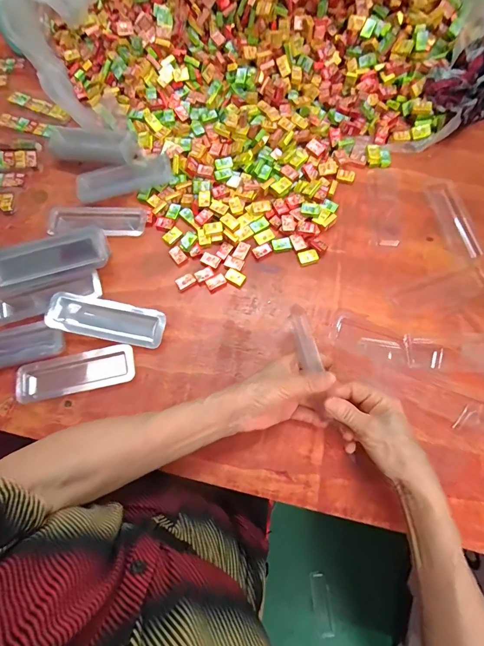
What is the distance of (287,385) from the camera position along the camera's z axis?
336mm

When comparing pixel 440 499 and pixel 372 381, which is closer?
pixel 440 499

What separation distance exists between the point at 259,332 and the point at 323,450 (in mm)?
157

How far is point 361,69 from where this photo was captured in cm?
53.5

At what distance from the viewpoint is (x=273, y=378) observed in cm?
34.1

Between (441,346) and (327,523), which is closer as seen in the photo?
(441,346)

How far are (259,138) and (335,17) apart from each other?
24.7cm

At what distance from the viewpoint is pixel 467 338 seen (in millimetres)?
410

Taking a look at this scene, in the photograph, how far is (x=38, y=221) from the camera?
508mm

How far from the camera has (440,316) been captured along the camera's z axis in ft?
1.387

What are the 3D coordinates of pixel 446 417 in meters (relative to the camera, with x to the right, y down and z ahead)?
(0.235, 0.109, 0.384)

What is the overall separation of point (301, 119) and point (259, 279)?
274 mm

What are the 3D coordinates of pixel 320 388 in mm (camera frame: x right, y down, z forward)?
(78, 66, 334)

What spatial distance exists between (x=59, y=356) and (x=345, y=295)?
0.373 metres

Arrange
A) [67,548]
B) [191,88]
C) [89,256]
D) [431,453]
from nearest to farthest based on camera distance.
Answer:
[67,548], [431,453], [89,256], [191,88]

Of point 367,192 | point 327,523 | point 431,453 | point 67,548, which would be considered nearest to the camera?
point 67,548

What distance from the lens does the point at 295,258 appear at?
1.499 ft

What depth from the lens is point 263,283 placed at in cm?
44.9

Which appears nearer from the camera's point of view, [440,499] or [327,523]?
[440,499]

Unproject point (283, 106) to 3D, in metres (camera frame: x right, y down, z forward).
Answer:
(0.066, -0.341, 0.525)

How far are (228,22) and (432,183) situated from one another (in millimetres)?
412

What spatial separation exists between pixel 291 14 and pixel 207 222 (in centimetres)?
36.4

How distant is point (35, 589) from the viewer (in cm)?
20.7
